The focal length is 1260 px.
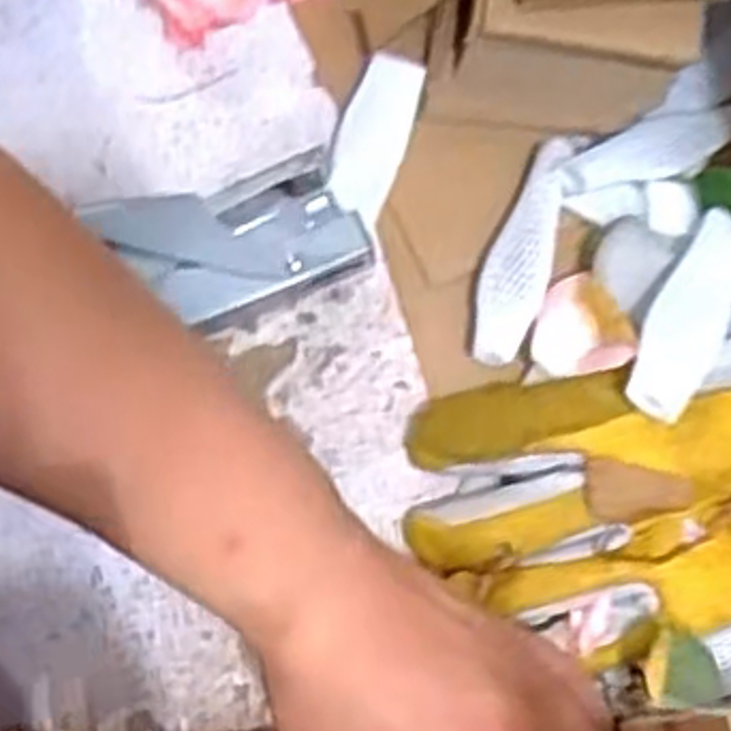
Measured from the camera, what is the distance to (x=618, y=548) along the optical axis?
0.444 meters

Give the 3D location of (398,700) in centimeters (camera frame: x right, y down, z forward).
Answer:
(0.9, 9.2, 35.3)

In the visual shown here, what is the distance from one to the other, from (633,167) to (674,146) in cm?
2.0

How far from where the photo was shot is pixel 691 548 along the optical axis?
1.439 feet

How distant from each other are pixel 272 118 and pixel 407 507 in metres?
0.170

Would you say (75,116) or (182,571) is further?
(75,116)

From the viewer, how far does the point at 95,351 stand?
31.9 centimetres

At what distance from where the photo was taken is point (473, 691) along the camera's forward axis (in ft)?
1.178

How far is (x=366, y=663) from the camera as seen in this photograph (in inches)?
13.81

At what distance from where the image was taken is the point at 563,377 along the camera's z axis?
0.461m

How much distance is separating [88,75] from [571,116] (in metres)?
0.203

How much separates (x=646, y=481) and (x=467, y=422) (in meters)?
0.067

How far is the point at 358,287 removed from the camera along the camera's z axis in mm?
497

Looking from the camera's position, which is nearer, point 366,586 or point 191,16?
point 366,586

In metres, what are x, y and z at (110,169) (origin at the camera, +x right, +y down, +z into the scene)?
(-0.104, -0.080, 0.515)

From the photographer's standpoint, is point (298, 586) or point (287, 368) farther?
point (287, 368)

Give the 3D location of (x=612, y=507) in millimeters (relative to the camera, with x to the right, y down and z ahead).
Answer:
(86, 49, 437)

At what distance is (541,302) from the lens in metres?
0.480

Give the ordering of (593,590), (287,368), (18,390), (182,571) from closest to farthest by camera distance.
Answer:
(18,390)
(182,571)
(593,590)
(287,368)

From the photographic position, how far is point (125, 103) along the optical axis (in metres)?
0.525

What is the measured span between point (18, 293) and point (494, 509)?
21.0cm

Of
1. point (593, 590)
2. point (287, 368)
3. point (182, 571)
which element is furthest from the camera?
point (287, 368)
